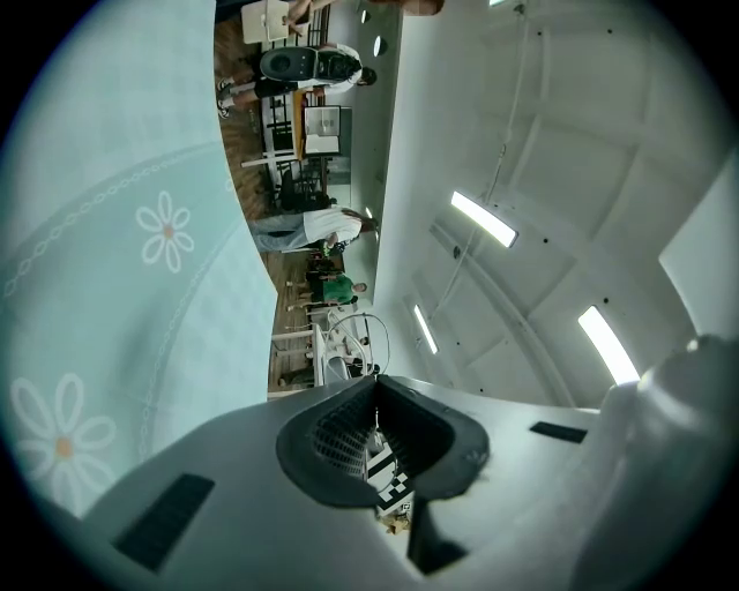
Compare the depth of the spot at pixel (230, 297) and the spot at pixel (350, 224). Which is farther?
The spot at pixel (350, 224).
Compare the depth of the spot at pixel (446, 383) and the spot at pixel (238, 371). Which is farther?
The spot at pixel (446, 383).
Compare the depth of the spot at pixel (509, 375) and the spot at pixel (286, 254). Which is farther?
The spot at pixel (286, 254).
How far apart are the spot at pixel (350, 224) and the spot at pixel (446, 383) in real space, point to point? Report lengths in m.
4.45 metres.
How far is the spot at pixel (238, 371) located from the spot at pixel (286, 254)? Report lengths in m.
3.42 metres.
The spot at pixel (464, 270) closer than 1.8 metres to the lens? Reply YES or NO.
NO.
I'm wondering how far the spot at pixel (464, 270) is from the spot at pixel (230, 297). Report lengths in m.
3.50 metres.
